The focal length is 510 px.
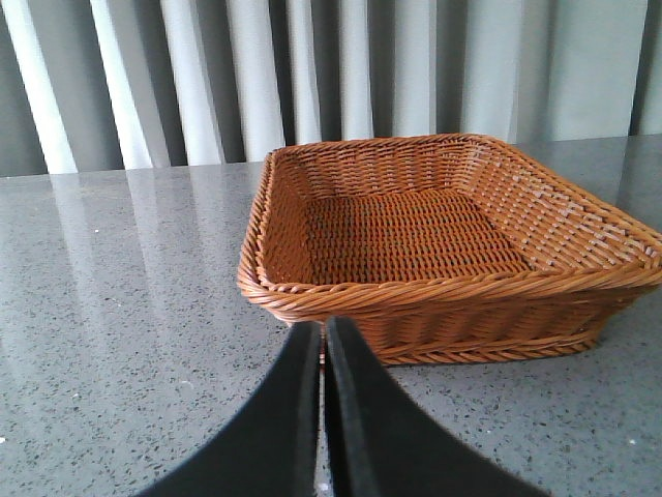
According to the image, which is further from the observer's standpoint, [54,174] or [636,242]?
[54,174]

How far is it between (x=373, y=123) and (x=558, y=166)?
27.2 cm

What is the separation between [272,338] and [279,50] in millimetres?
520

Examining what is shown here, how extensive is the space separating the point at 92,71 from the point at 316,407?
770 mm

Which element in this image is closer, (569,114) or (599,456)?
(599,456)

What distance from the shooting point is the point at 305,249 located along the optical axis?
435mm

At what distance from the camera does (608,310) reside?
287 millimetres

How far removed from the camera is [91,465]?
250mm

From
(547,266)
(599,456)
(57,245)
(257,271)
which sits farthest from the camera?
(57,245)

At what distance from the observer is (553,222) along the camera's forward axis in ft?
1.260

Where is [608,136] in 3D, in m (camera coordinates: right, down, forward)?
(0.422, -0.136, 0.779)

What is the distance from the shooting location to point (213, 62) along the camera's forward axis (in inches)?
28.75

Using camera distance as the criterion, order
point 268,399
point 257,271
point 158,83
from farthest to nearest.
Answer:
point 158,83
point 257,271
point 268,399

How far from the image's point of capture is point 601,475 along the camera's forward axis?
0.229m

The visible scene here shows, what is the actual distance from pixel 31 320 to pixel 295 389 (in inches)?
14.59

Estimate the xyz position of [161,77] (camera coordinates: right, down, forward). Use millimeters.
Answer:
(-246, -215, 740)

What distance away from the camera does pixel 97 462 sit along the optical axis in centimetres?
25.2

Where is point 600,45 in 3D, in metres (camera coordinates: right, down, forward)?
(0.384, -0.258, 0.730)

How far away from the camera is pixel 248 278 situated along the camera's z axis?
0.935 feet

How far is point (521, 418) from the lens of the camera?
262 mm

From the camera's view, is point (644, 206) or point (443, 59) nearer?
point (644, 206)

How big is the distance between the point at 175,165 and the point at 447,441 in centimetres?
77.8
